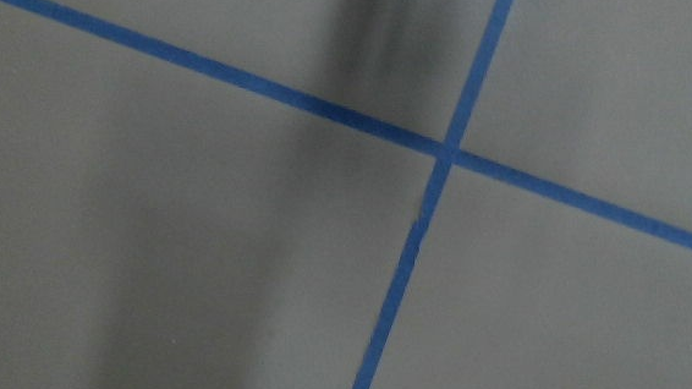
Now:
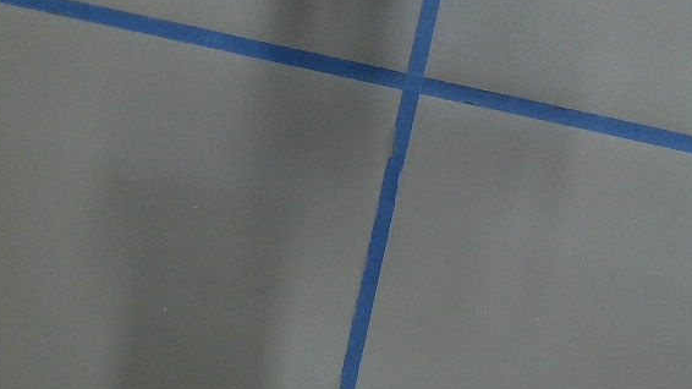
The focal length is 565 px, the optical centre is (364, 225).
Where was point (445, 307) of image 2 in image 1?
[449, 372]
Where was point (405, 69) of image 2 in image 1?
[441, 138]
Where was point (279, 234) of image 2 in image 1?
[298, 281]
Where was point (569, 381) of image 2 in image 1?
out of view
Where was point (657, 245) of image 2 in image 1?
[659, 338]
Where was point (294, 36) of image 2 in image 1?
[338, 92]
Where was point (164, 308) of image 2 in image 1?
[177, 339]
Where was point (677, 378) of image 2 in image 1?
out of view
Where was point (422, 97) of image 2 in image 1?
[454, 167]
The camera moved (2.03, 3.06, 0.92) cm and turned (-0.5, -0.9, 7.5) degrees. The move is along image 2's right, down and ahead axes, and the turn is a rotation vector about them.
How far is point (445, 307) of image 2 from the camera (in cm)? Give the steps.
In image 1: (449, 372)
Lens distortion: small
Without the rotation = (449, 372) rotated by (0.5, 0.9, -7.5) degrees = (476, 354)
Shift in y = 354 - 307 = 47 px
Pixels from centre = 354 - 225 = 129 px
Depth = (focal length * move down - pixels from centre * move ahead) / shift = (565 * 3.06 - 129 * 0.92) / 47 = (1728.9 - 118.68) / 47 = 1610.22 / 47 = 34.3 cm
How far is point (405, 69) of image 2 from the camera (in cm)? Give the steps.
In image 1: (441, 138)
Lens distortion: small
Without the rotation = (441, 138) rotated by (0.5, 0.9, -7.5) degrees = (438, 123)
Shift in y = 123 - 69 = 54 px
Pixels from centre = 123 - 225 = -102 px
Depth = (focal length * move down - pixels from centre * move ahead) / shift = (565 * 3.06 - (-102) * 0.92) / 54 = (1728.9 - (-93.84)) / 54 = 1822.74 / 54 = 33.8 cm
